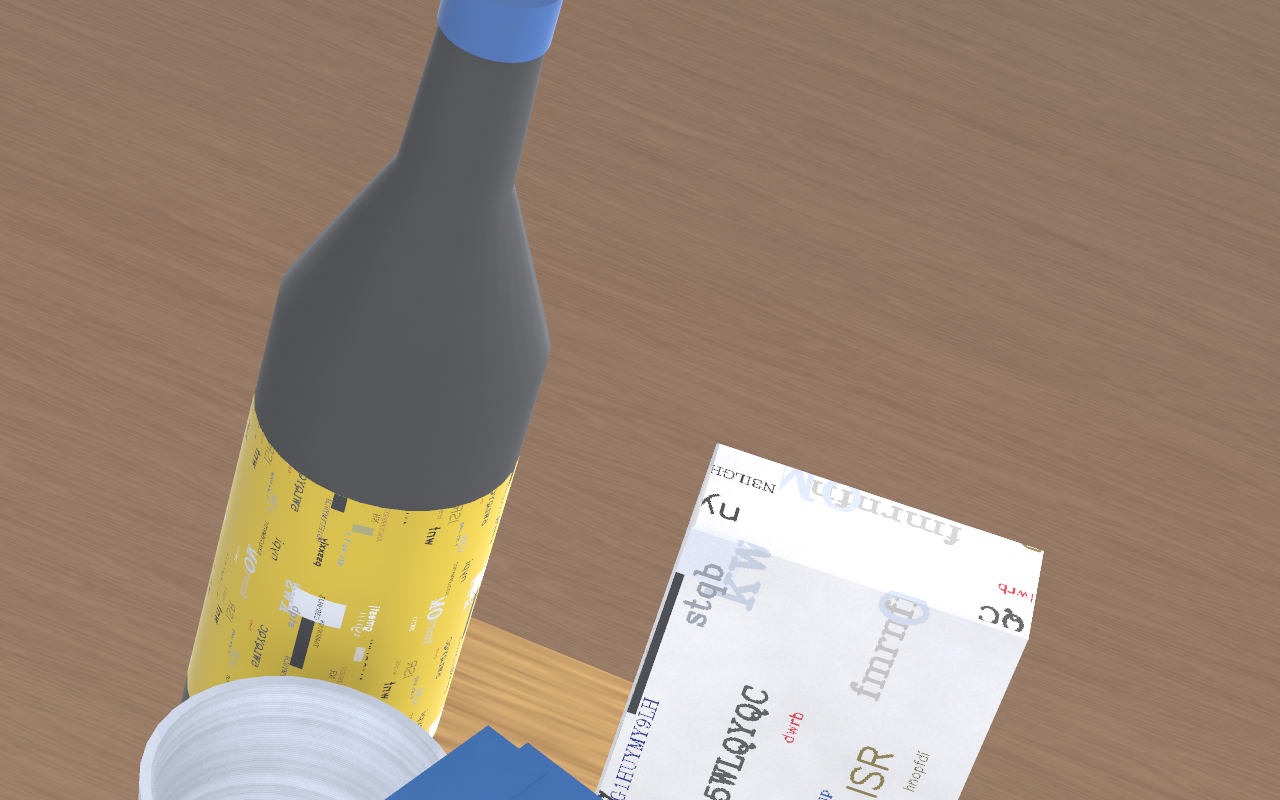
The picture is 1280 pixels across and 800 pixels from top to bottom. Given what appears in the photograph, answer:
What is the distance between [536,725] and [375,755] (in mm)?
151

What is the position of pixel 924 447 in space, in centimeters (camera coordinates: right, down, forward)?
(21.1, 3.5, 266.4)

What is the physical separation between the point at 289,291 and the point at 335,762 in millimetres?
136

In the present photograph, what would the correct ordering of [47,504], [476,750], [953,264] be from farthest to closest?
1. [953,264]
2. [47,504]
3. [476,750]

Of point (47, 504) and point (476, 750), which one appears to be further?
point (47, 504)

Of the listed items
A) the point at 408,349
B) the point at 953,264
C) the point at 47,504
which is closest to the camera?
the point at 408,349

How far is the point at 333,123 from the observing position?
2790 millimetres

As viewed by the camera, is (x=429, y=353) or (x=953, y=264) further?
(x=953, y=264)

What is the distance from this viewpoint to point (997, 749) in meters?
2.431

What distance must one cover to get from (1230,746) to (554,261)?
63.1 cm

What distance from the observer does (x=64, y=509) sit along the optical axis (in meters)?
2.382

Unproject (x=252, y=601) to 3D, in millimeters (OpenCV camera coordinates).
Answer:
(-109, 57, 1012)

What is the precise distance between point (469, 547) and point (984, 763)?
145.6 centimetres

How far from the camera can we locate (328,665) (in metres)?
1.013

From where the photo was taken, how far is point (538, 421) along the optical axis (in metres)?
2.575

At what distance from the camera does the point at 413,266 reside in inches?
37.16

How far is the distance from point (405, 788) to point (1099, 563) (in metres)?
1.881

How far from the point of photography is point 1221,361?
284.4cm

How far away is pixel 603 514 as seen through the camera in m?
2.515

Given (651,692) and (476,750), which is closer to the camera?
(476,750)

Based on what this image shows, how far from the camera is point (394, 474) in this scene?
3.177 feet

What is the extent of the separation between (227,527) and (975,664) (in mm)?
218

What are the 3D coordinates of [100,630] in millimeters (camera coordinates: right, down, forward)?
(-346, 148, 2304)
